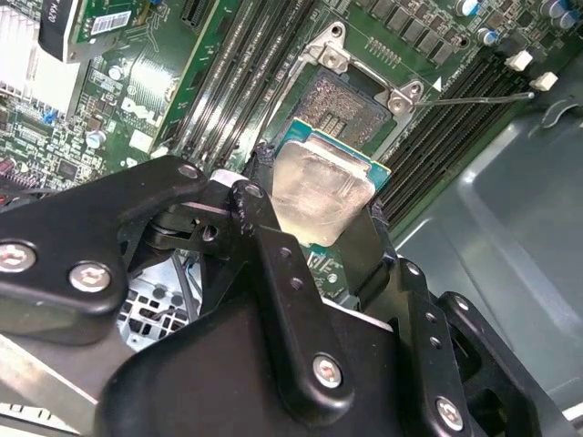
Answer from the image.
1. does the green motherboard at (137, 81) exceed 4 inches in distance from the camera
yep
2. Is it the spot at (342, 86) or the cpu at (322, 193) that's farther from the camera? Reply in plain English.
The spot at (342, 86).
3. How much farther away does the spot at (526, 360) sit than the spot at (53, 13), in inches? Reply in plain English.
1 inch behind.
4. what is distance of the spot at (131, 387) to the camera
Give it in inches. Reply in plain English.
Depth: 2 inches.
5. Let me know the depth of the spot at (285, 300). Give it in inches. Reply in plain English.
The spot at (285, 300) sits about 3 inches away.
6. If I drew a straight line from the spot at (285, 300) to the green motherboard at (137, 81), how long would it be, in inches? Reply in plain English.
7 inches or so.
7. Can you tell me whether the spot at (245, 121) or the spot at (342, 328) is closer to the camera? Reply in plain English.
Going with the spot at (342, 328).
